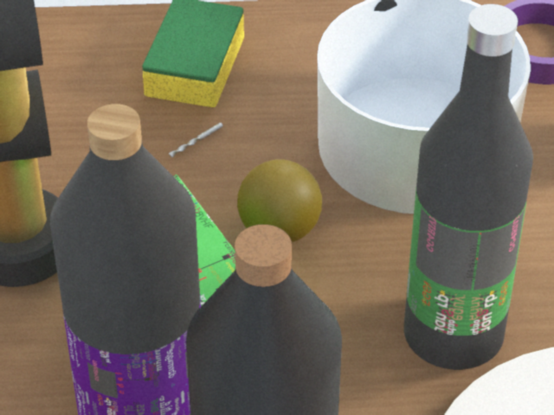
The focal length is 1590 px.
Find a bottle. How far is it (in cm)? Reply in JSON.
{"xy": [126, 273], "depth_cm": 93.3}
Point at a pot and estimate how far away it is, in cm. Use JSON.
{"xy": [393, 85], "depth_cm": 138.9}
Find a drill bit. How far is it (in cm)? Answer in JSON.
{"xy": [196, 140], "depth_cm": 134.2}
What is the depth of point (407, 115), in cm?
136.2
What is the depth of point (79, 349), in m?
1.006
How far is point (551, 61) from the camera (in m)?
1.380
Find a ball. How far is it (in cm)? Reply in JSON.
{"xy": [280, 198], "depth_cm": 121.5}
